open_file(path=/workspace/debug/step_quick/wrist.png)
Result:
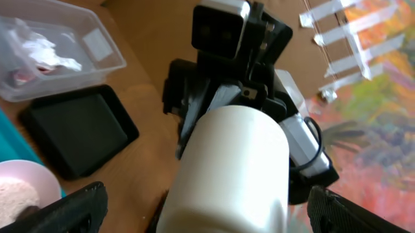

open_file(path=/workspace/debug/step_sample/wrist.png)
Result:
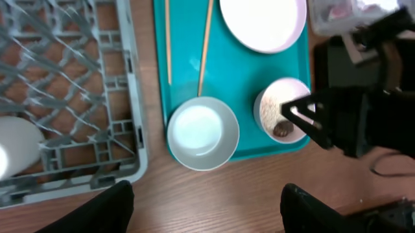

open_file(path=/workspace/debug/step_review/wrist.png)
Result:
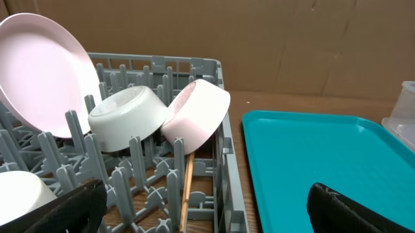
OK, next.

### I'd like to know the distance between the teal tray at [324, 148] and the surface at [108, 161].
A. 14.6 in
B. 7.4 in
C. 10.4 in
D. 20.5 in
A

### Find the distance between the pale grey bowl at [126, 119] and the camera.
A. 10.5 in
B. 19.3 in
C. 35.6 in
A

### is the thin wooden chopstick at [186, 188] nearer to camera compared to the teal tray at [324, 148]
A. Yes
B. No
A

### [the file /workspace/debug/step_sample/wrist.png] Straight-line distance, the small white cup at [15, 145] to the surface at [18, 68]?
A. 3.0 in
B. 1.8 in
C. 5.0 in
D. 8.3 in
C

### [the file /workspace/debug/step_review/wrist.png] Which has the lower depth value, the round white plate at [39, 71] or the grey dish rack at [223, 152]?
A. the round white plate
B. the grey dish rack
B

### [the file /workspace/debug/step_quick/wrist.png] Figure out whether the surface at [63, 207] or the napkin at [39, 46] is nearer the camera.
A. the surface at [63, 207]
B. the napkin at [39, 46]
A

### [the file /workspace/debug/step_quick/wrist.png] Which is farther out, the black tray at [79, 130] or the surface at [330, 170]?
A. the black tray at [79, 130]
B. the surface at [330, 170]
A

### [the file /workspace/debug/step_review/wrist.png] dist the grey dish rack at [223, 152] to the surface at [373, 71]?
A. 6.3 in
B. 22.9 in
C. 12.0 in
B

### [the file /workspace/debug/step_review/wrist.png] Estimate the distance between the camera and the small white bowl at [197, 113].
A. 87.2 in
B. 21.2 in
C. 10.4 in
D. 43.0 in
C

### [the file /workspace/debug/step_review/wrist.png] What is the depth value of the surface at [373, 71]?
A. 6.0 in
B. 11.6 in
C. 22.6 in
C

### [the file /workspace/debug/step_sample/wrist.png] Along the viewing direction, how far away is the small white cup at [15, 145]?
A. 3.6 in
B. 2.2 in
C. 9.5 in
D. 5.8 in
C

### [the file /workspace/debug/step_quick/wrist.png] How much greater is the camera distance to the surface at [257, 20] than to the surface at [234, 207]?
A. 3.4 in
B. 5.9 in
A

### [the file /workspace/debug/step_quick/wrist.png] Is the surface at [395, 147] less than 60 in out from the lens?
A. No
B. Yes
B

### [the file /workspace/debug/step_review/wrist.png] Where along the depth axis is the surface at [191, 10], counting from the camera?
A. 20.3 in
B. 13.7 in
A

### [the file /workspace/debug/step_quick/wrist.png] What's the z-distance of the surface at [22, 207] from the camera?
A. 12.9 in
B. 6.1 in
A

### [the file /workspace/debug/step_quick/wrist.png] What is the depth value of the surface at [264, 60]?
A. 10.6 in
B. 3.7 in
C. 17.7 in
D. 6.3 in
A

